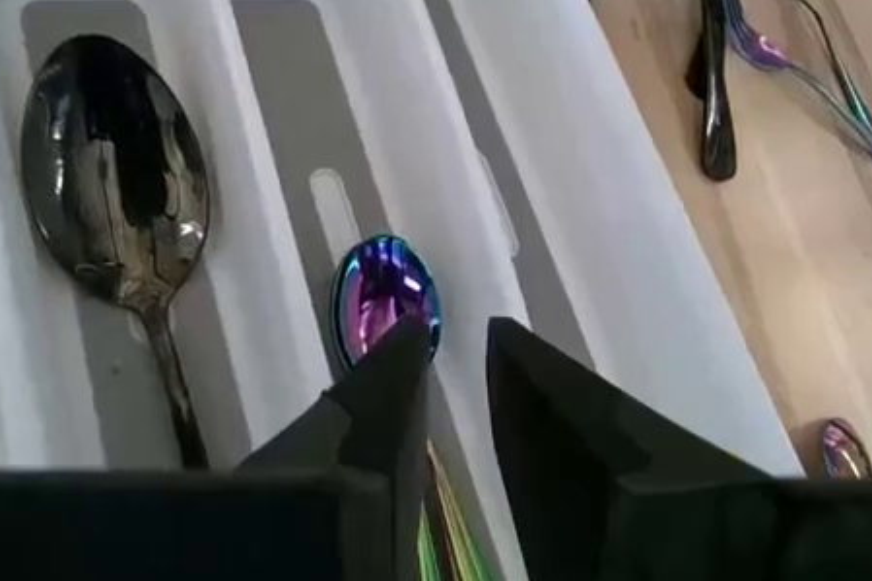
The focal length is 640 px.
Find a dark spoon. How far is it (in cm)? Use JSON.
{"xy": [117, 164], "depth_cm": 15.3}
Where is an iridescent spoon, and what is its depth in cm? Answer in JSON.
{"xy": [381, 300], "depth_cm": 16.7}
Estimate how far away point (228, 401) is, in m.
0.163
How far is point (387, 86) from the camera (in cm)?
20.6
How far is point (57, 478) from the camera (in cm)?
3.5
